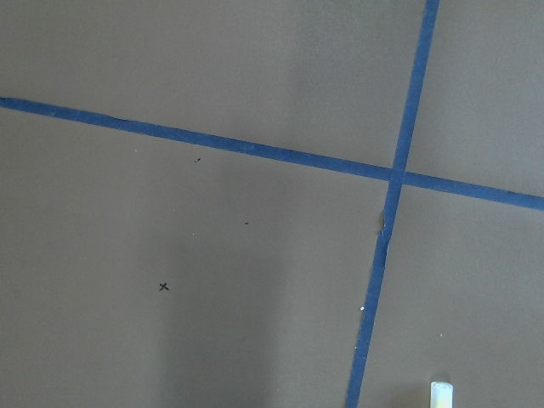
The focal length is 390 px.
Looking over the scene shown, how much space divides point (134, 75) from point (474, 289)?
1.045ft

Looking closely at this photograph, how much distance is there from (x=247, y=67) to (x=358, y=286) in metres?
0.20

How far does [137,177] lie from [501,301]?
303mm

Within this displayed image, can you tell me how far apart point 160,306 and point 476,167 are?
0.27 m

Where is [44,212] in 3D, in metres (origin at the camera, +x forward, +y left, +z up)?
(0.324, 0.188, -0.008)

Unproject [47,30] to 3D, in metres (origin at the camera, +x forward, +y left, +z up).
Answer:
(0.325, 0.188, 0.143)

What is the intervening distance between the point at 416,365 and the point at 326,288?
0.298ft

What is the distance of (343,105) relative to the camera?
31.0 centimetres

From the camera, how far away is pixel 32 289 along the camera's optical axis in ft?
1.06

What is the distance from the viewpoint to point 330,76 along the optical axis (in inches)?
12.22

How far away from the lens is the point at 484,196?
0.30m

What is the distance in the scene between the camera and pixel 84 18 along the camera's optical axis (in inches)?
12.72

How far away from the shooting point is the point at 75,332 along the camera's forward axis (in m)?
0.32

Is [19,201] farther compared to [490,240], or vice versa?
[19,201]

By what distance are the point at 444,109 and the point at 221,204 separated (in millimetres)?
189

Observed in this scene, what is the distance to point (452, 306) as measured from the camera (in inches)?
11.96

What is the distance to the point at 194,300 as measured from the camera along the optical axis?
1.036 ft

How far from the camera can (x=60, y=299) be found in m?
0.32

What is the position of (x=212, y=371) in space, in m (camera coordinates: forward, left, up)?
(0.315, 0.048, -0.135)
